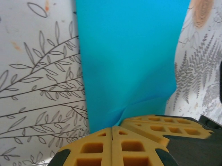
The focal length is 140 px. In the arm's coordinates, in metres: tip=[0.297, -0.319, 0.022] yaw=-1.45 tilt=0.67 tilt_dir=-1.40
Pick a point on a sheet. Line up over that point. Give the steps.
Sheet: pixel (128, 59)
Going straight down, the gripper lands at: (104, 126)
Gap right in the image ≈ 0.023 m
Gap up in the image ≈ 0.047 m
Image right, in the arm's axes = (cos(yaw), sin(yaw)) = (cos(-1.45), sin(-1.45)) = (0.121, -0.993)
Image up, in the arm's axes = (-sin(yaw), cos(yaw)) = (0.993, 0.121)
Move = gap right · image right + gap up · image up = 0.023 · (0.121, -0.993) + 0.047 · (0.993, 0.121) = (0.049, -0.017) m
New position = tip + move = (0.297, -0.319) + (0.049, -0.017) = (0.346, -0.336) m
Length of the move = √(0.049² + (-0.017)²) = 0.052 m
Lined up already (within 0.02 m)? 0.052 ≥ 0.02, so no
